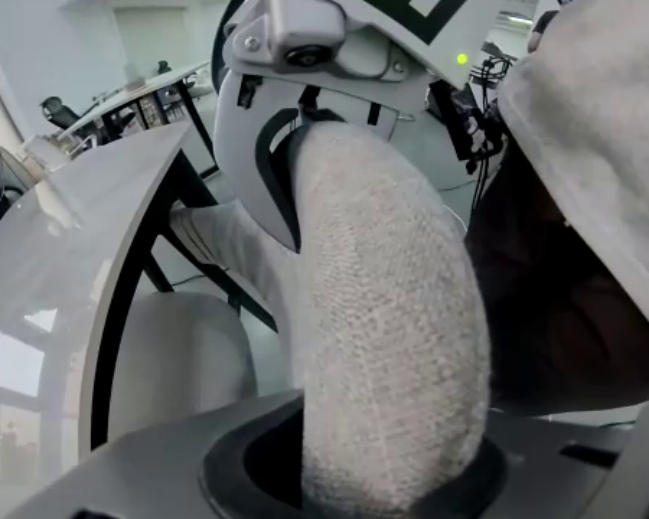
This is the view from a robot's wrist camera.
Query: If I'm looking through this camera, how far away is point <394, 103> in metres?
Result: 0.11
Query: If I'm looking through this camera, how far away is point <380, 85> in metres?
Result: 0.10
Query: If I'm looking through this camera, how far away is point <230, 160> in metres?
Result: 0.11
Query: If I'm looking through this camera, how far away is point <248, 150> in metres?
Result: 0.11
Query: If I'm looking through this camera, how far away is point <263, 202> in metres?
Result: 0.13
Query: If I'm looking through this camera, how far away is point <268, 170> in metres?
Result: 0.12
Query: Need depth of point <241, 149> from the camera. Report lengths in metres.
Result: 0.11
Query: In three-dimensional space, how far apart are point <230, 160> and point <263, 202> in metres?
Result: 0.03
